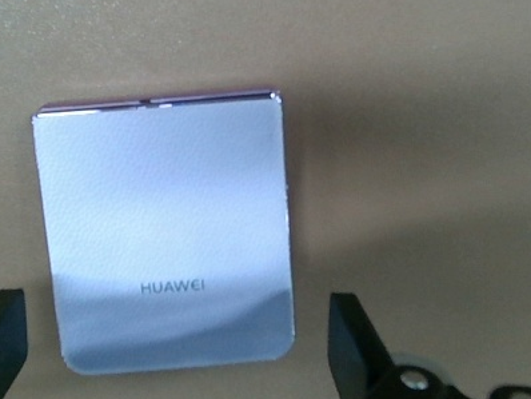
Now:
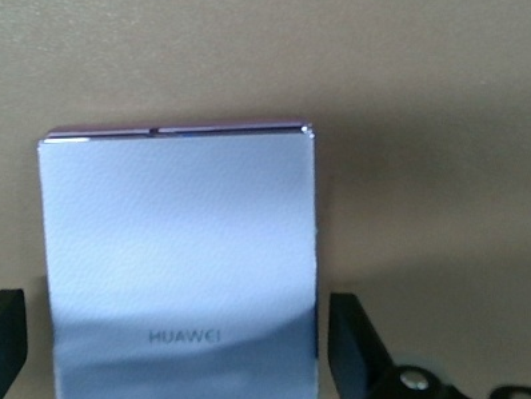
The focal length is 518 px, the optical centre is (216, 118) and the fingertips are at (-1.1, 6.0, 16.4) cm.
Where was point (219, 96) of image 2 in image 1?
[196, 70]
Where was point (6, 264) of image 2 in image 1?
[9, 231]
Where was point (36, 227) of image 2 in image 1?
[35, 196]
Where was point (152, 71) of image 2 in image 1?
[134, 49]
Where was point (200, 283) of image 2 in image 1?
[184, 238]
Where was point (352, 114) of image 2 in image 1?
[319, 81]
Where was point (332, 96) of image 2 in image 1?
[299, 65]
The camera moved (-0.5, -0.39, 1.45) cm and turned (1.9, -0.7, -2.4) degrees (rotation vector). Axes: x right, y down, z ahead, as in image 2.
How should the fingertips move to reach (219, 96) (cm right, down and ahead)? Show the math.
In image 1: (196, 70)
Lens distortion: small
Without the rotation = (196, 70) rotated by (-1.9, 0.7, 2.4) degrees = (204, 87)
Shift in x = 204 - 219 = -15 px
Pixels from centre = 204 - 216 = -12 px
Depth = (focal length * move right - pixels from centre * move ahead) / shift = (518 * (-0.5) - (-12) * 1.45) / (-15) = (-259 - (-17.4)) / (-15) = -241.6 / (-15) = 16.1 cm
Right of the camera = (x - centre x) * depth / focal length = (219 - 216) * 16.1 / 518 = 0.1 cm
Down from the camera = (y - centre y) * depth / focal length = (96 - 118) * 16.1 / 518 = -0.7 cm
From the fingertips = (right, down, depth) - fingertips = (0.1, -0.7, 16.1) - (-1.1, 6.0, 16.4) = (1.2, -6.7, -0.3) cm
Is that point where the fingertips would close? no
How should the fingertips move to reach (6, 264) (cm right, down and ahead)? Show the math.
In image 1: (9, 231)
Lens distortion: small
Without the rotation = (9, 231) rotated by (-1.9, 0.7, 2.4) degrees = (10, 240)
Shift in y = 240 - 264 = -24 px
Pixels from centre = 240 - 118 = 122 px
Depth = (focal length * move down - pixels from centre * move ahead) / shift = (518 * (-0.39) - 122 * 1.45) / (-24) = (-202.02 - 176.9) / (-24) = -378.92 / (-24) = 15.8 cm
Right of the camera = (x - centre x) * depth / focal length = (6 - 216) * 15.8 / 518 = -6.4 cm
Down from the camera = (y - centre y) * depth / focal length = (264 - 118) * 15.8 / 518 = 4.5 cm
From the fingertips = (right, down, depth) - fingertips = (-6.4, 4.5, 15.8) - (-1.1, 6.0, 16.4) = (-5.3, -1.5, -0.6) cm
Is that point where the fingertips would close? no
